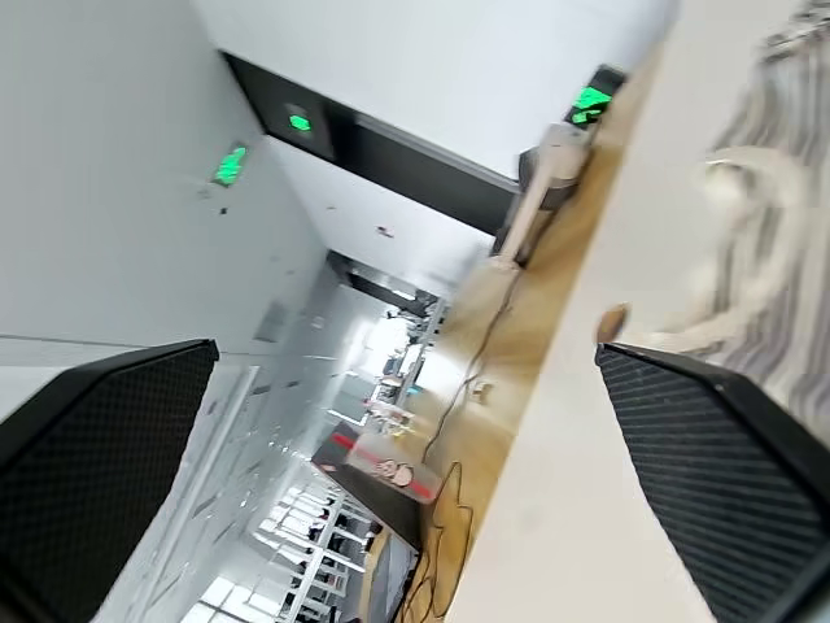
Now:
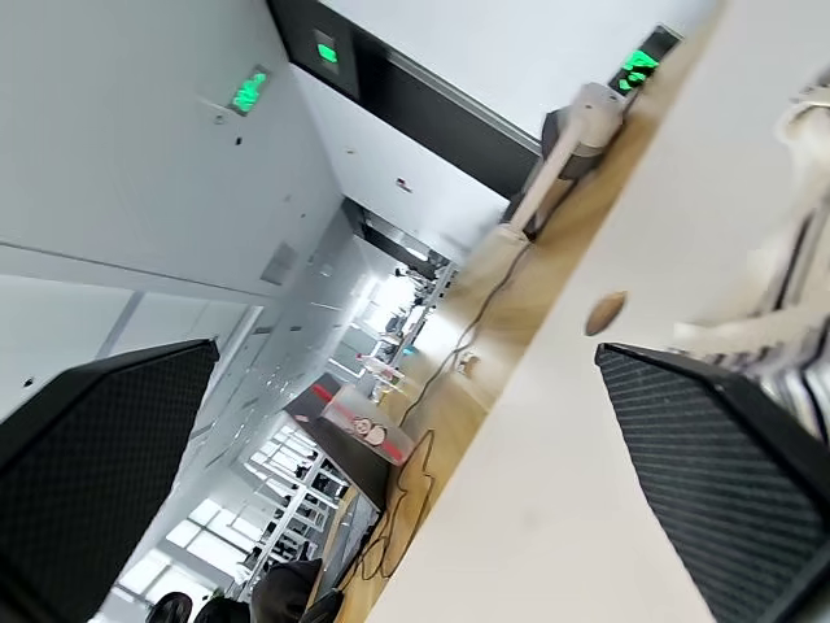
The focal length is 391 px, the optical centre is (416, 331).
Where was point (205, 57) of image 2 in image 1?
[186, 139]
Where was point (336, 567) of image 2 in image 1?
[380, 621]
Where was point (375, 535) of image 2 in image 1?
[417, 578]
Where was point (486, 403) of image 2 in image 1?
[510, 425]
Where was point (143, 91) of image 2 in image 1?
[129, 176]
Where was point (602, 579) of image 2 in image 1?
[664, 560]
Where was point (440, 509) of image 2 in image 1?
[484, 536]
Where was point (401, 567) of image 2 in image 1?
[455, 602]
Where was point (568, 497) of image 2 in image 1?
[615, 495]
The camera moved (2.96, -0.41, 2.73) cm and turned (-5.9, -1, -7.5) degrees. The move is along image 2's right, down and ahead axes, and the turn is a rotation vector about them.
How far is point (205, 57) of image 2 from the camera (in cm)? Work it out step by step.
Same point in image 1: (186, 139)
Lens distortion: small
With the camera's turn undone = (186, 139) rotated by (5.9, 1, 7.5) degrees = (212, 58)
Disparity in x = 212 - 205 = 7 px, too small to triangulate
Depth by eye ~ 216.1 cm
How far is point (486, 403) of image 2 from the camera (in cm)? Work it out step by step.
Same point in image 1: (510, 425)
Lens distortion: small
With the camera's turn undone = (510, 425) rotated by (5.9, 1, 7.5) degrees = (505, 395)
Disparity in x = 505 - 486 = 19 px
Pixels from centre = 505 - 416 = 89 px
Depth = (focal length * move right - pixels from centre * move ahead) / disparity = (391 * 2.96 - 89 * 2.73) / 19 = (1157.36 - 242.97) / 19 = 914.39 / 19 = 48.1 cm
